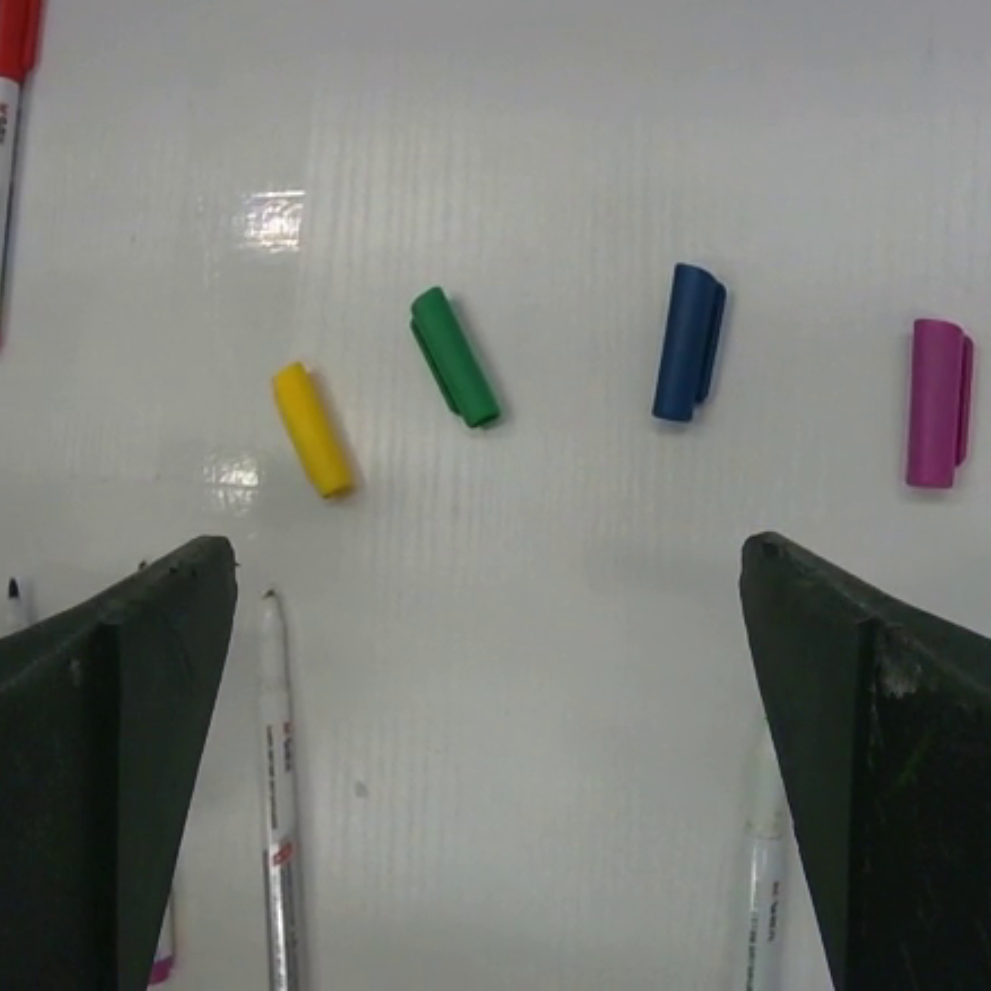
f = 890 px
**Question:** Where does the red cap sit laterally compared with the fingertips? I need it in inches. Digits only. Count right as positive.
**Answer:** -6.7

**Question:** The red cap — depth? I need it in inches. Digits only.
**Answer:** 12.5

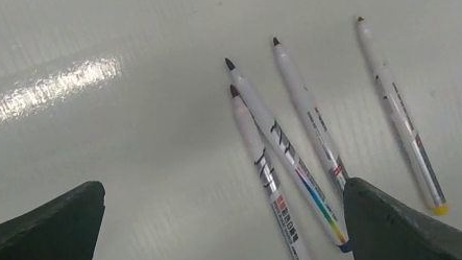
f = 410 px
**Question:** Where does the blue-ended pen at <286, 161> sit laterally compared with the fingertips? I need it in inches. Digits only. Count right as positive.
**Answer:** 1.3

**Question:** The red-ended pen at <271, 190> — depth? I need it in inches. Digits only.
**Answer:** 9.3

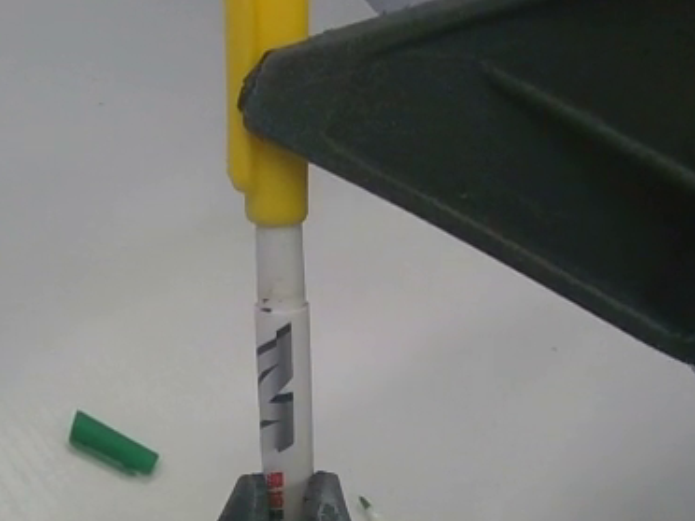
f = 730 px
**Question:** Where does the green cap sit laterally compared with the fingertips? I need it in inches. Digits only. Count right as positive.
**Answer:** -3.5

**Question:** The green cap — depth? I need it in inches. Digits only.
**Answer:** 12.7

